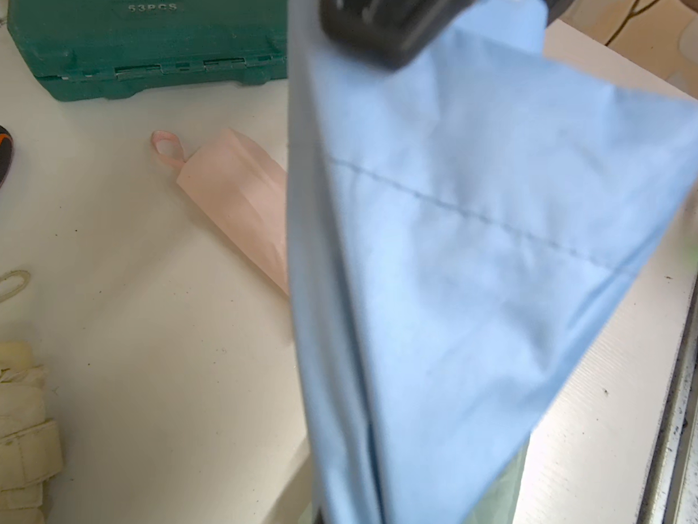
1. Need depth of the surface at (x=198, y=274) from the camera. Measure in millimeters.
314 millimeters
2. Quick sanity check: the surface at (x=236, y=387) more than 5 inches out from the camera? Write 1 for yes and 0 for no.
1
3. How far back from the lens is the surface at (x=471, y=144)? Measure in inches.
2.5 inches
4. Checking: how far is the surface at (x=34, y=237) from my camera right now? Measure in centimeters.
31.8 centimeters
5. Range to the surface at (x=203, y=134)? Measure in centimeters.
37.5 centimeters
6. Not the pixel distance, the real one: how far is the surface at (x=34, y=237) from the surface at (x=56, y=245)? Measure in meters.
0.017 meters
